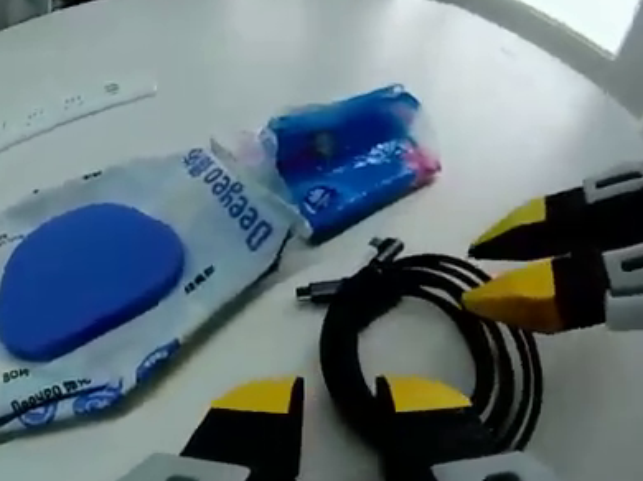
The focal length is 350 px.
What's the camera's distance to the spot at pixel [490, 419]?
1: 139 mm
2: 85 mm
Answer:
1
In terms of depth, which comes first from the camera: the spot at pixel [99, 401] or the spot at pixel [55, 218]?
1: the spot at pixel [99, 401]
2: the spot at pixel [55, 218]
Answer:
1
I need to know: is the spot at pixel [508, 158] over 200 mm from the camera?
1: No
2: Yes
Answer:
2
